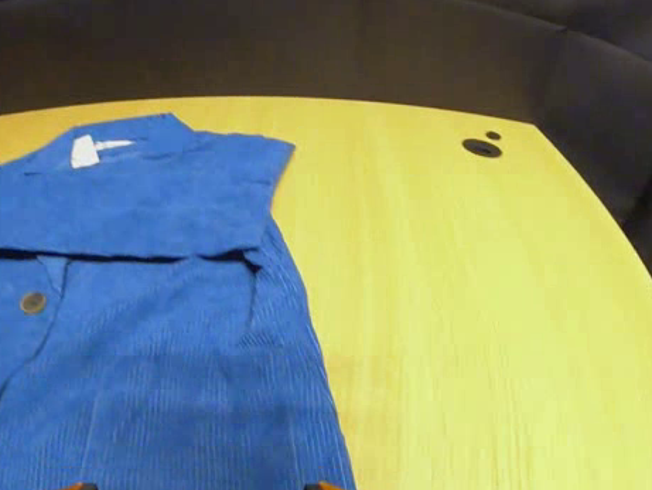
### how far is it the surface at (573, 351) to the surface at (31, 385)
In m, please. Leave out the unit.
0.396

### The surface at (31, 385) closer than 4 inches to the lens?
No.

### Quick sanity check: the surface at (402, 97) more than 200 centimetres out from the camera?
No.

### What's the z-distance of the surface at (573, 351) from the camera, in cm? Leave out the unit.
31.4

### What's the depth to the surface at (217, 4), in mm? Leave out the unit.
556

